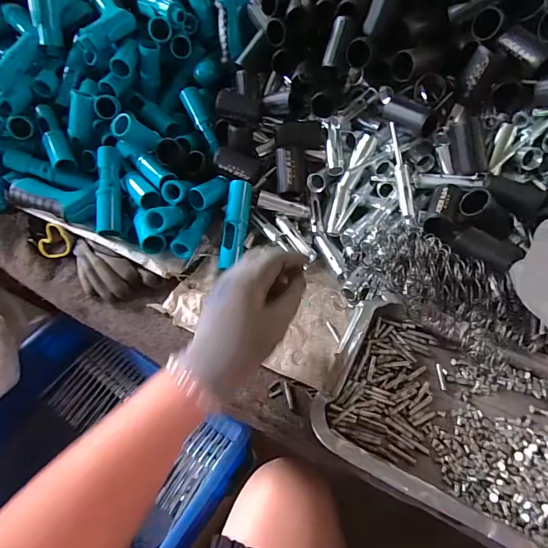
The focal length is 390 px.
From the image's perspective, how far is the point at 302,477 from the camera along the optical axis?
46.2 centimetres

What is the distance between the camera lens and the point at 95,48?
54.9 centimetres

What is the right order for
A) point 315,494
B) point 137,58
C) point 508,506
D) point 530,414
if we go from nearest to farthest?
point 508,506, point 530,414, point 315,494, point 137,58

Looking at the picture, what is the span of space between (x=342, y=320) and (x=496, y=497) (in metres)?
0.216

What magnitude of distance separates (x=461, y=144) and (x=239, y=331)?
34.0 cm

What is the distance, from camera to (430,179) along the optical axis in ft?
1.588

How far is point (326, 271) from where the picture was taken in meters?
0.502

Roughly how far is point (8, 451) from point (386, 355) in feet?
2.068

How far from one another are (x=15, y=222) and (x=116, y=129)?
191 millimetres

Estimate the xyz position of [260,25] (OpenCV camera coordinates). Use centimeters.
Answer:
(-2.1, -36.7, 57.4)

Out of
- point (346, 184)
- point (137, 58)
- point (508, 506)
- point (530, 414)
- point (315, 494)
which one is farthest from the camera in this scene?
point (137, 58)

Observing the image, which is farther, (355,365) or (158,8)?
(158,8)

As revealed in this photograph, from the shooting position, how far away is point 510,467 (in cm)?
34.3

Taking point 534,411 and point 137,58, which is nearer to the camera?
point 534,411

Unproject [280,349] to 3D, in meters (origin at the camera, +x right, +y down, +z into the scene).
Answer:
(0.007, 0.083, 0.431)

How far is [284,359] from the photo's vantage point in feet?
1.386

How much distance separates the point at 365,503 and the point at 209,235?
0.695m

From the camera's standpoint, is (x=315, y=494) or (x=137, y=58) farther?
(x=137, y=58)

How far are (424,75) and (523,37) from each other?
110 mm

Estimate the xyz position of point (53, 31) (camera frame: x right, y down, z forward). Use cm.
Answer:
(-32.4, -35.7, 57.2)

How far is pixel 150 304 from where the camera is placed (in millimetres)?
473

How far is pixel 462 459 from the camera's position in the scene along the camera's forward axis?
0.351 metres

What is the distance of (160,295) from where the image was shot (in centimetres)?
48.2
